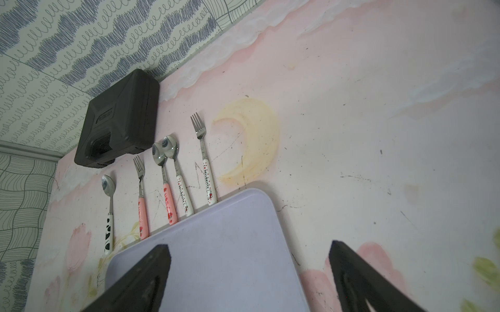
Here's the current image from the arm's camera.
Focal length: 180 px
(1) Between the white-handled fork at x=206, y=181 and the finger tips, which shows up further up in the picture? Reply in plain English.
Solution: The white-handled fork at x=206, y=181 is further up in the picture.
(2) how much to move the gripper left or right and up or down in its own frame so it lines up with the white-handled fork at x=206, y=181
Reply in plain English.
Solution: In the end effector's frame, pointing the fingers straight at the white-handled fork at x=206, y=181 calls for a shift of 0.075 metres to the left and 0.092 metres down.
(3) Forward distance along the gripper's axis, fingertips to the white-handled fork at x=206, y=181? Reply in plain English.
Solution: Along the gripper's pointing direction, the white-handled fork at x=206, y=181 lies ahead of the fingertips by 0.195 metres.
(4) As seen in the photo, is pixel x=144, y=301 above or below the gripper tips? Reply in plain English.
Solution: In the photo, pixel x=144, y=301 is below the gripper tips.
